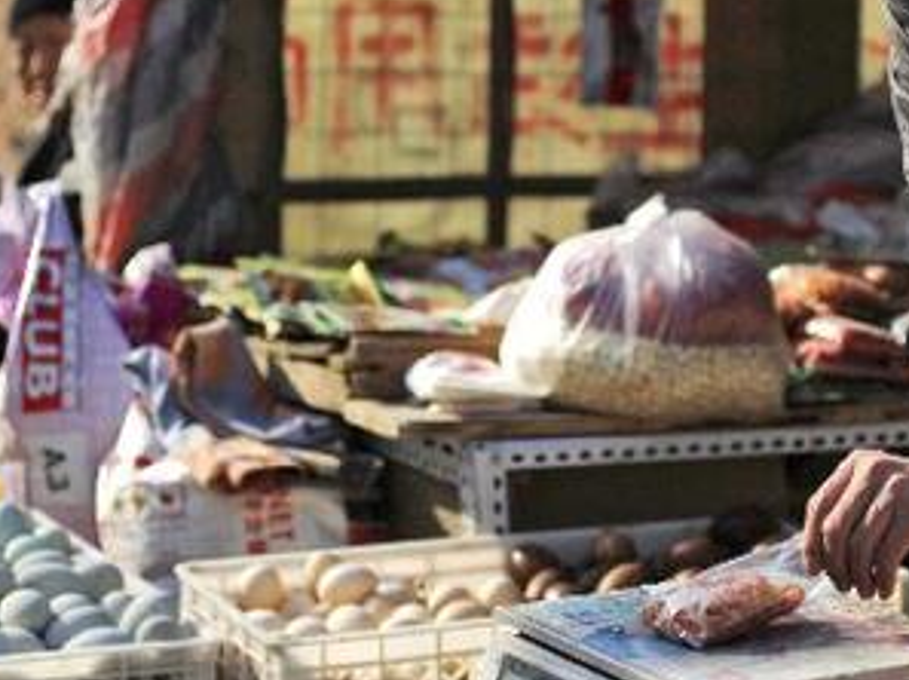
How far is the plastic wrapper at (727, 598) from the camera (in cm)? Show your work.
Opposite edges: (644, 625), (806, 563)
Physical size ≈ 15.9 cm
Apparent size = sqrt((806 - 644)^2 + (625 - 563)^2) = 173 px
Focal length ≈ 2820 px
Depth = focal length * physical size / apparent size = 2820 * 15.9 / 173 = 259.2 cm
